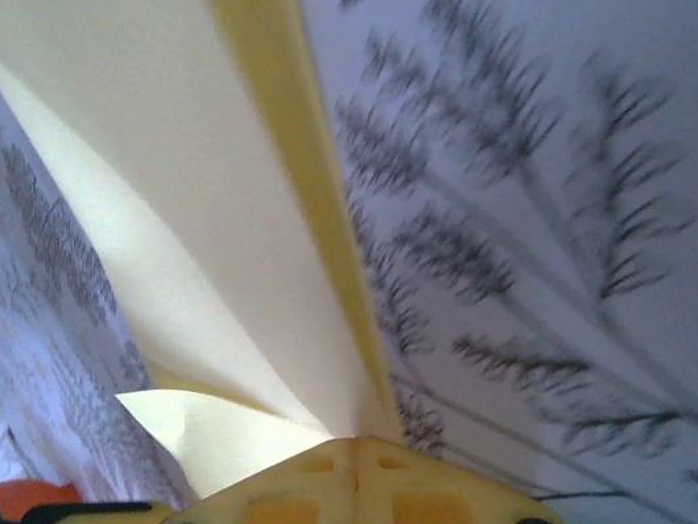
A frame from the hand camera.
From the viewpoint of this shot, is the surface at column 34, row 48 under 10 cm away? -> Nope.
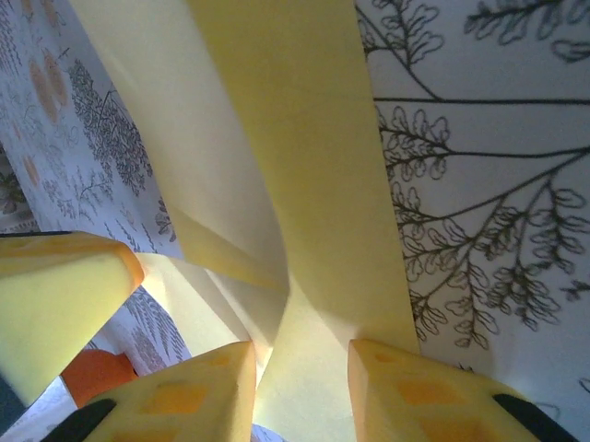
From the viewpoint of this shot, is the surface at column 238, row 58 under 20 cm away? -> Yep.
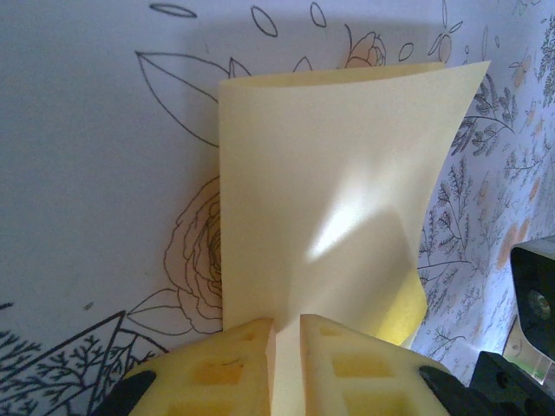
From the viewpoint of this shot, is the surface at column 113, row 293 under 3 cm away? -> Nope.
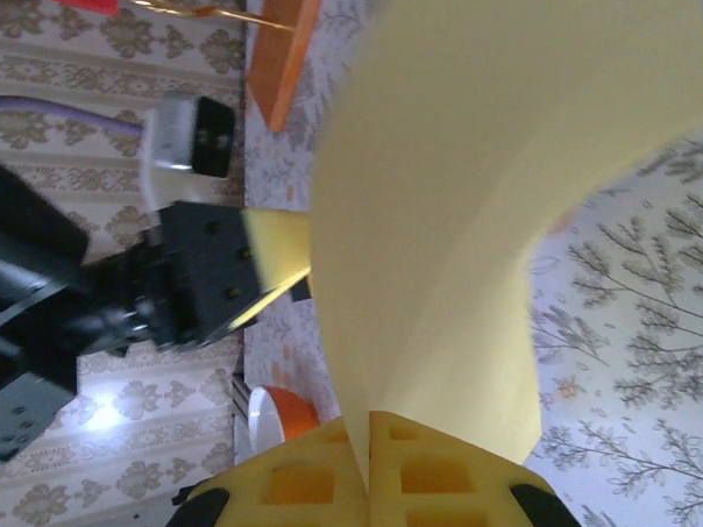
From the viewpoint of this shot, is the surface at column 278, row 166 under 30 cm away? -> Nope.
